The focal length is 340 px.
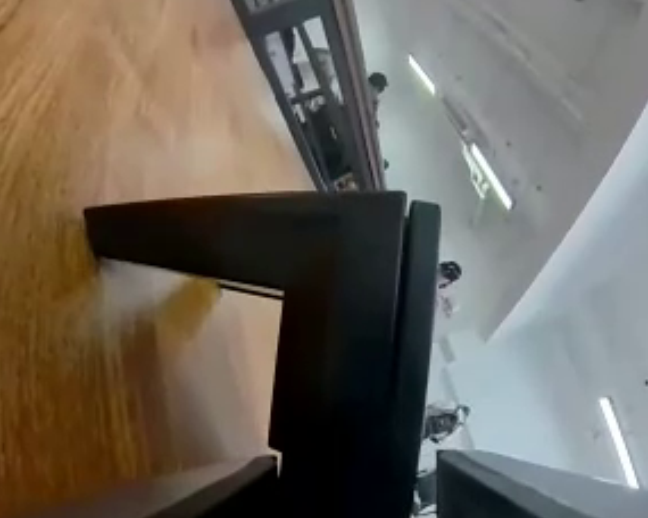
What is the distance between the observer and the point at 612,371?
116.70 inches

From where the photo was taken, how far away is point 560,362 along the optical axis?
365.7cm

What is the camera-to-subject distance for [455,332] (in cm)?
417.7

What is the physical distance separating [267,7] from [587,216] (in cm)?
177.0

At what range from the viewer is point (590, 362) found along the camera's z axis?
11.057 feet

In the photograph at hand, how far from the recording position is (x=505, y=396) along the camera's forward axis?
370.8 centimetres

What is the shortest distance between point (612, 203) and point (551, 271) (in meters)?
0.70

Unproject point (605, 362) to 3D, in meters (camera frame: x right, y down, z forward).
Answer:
(3.215, 1.147, 3.073)

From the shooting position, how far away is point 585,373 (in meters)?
3.47

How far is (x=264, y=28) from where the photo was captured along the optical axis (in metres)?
0.69

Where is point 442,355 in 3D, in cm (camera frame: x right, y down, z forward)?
(150.3, 123.4, 410.8)

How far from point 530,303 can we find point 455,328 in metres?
1.71

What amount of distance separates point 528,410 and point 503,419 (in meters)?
0.34

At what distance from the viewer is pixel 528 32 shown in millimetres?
3060

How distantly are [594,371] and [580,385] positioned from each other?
0.31 m

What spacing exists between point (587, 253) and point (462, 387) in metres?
2.59

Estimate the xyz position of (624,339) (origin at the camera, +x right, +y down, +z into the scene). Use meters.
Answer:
(3.102, 0.794, 2.738)

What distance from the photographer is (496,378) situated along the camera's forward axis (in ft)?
12.53
